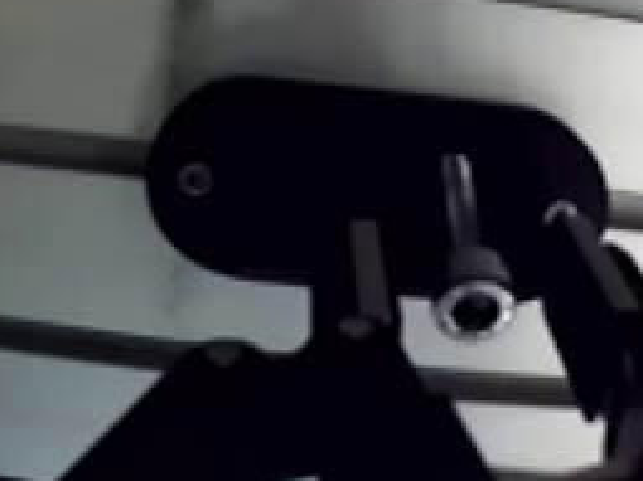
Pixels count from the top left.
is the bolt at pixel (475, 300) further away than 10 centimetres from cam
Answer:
Yes
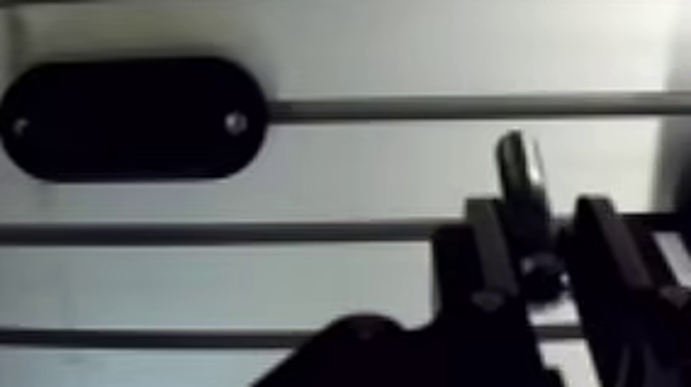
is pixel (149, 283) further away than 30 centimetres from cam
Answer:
Yes
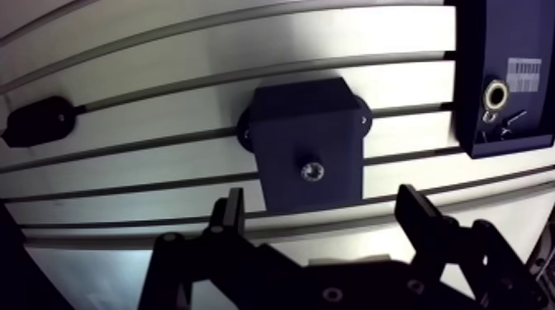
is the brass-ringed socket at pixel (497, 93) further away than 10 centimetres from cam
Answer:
Yes
